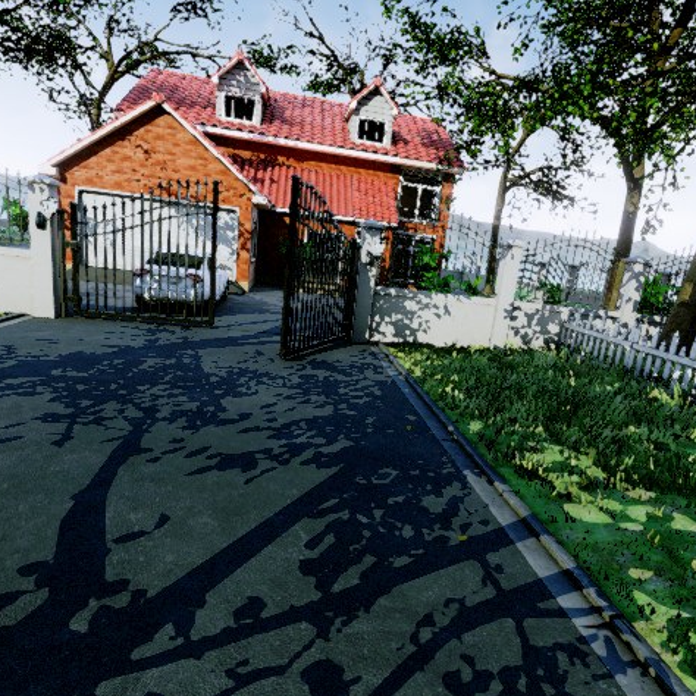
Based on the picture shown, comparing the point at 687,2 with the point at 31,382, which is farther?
the point at 687,2

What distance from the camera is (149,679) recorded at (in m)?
2.13

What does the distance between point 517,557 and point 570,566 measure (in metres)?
0.35

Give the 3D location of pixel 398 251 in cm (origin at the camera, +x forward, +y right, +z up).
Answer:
(2966, 330, 603)

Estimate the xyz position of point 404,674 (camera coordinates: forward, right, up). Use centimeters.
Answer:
(223, 28, -160)

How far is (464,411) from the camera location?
6.22 m

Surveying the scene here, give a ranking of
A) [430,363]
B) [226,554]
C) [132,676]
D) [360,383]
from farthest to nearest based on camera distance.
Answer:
[430,363] > [360,383] > [226,554] > [132,676]

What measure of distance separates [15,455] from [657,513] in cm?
545

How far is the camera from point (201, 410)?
545 centimetres

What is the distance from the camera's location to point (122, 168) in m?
16.2

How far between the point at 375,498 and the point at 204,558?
56.5 inches

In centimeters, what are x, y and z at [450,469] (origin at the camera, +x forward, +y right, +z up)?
(457, 103, -121)

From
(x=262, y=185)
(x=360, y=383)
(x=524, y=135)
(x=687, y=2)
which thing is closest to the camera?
(x=360, y=383)

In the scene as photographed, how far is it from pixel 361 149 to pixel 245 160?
5.38m

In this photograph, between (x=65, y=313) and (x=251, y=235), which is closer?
(x=65, y=313)

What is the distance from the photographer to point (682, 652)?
97.2 inches

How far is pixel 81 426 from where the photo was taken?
4.73 m

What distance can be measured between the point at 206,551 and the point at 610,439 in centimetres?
465

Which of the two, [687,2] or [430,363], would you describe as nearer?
[430,363]

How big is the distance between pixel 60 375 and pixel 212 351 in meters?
2.40

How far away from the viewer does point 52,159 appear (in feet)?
51.6

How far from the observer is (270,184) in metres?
21.4

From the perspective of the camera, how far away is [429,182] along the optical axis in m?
26.5
